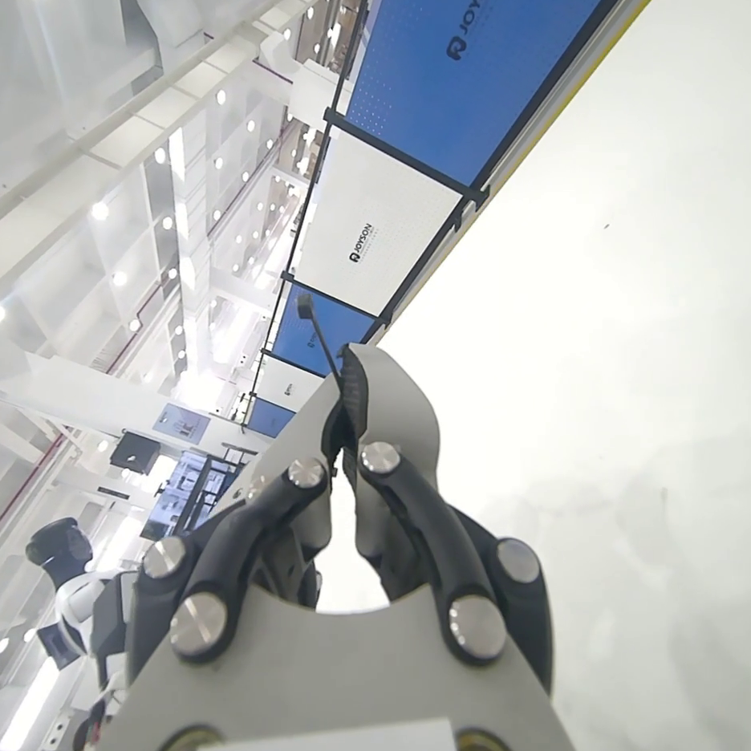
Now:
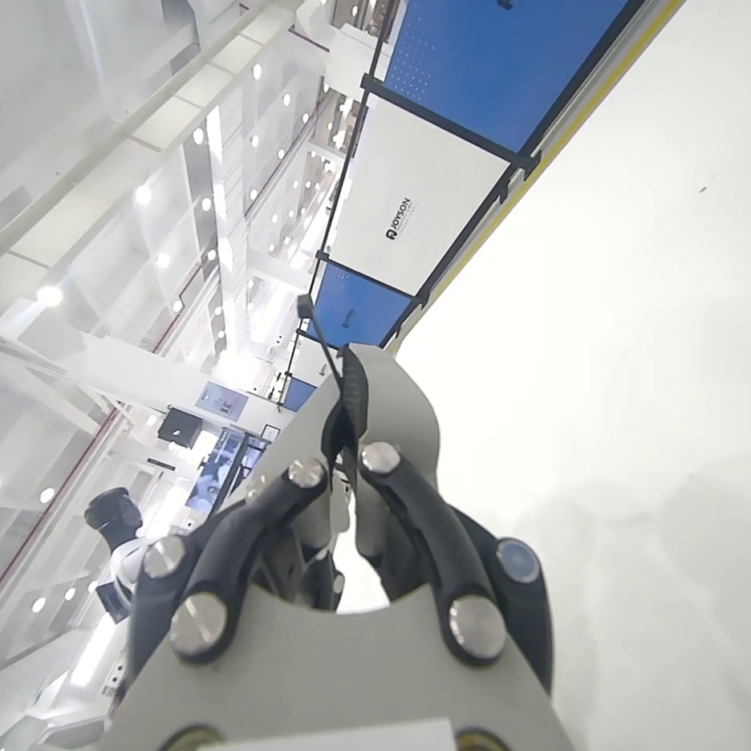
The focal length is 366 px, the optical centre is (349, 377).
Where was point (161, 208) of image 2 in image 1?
[119, 225]
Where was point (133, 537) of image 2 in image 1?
[82, 572]
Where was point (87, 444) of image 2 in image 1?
[28, 474]
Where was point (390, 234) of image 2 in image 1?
[353, 257]
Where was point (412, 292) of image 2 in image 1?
[376, 313]
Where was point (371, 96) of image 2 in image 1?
[333, 128]
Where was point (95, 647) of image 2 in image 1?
[30, 705]
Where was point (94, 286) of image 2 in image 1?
[42, 304]
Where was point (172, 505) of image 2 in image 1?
[125, 537]
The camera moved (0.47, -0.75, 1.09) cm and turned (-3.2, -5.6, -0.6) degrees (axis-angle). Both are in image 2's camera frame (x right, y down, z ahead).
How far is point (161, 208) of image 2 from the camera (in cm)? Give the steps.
In image 1: (119, 225)
Lens distortion: small
Corrected for the turn = (119, 225) rotated by (3.2, 5.6, 0.6) degrees = (163, 207)
Shift in x = 163 - 161 = 2 px, too small to triangulate
Depth by eye ≈ 586.8 cm
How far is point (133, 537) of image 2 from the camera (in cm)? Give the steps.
In image 1: (82, 572)
Lens distortion: too large to triangulate
Depth by eye ≈ 158.8 cm
